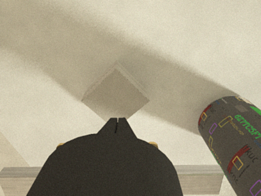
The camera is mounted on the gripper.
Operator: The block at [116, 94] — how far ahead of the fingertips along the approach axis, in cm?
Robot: 2.3 centimeters
